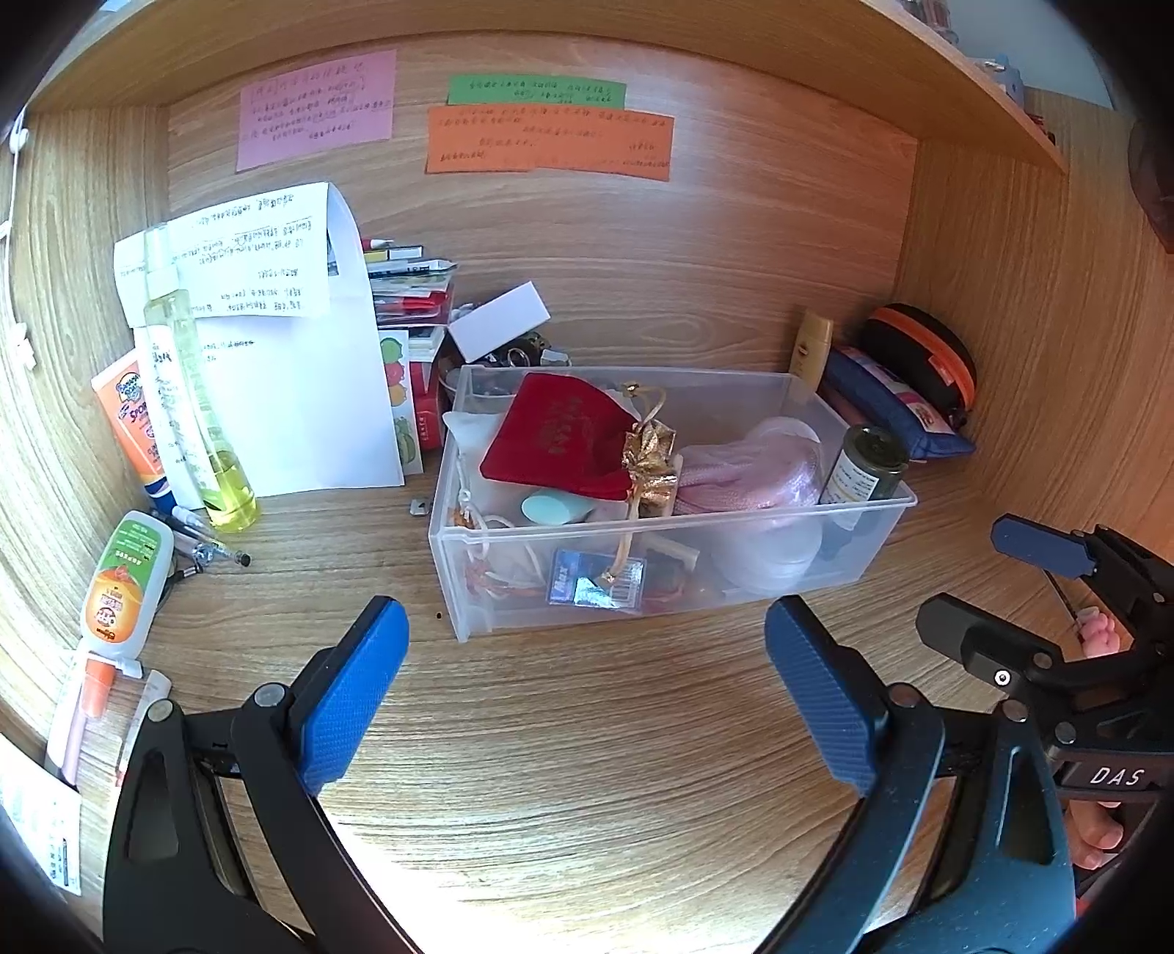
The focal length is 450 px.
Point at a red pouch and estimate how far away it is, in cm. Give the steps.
Location: (560, 435)
Edge pixels: (502, 422), (623, 444)
Size in pixels = √((623 - 502)² + (444 - 422)²) = 123 px
Real size ≈ 5.9 cm
Distance = focal length · real size / size in pixels = 450 · 5.9 / 123 = 21.6 cm
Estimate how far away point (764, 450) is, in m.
0.256
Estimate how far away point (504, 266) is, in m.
0.356
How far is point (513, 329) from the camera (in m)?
0.318
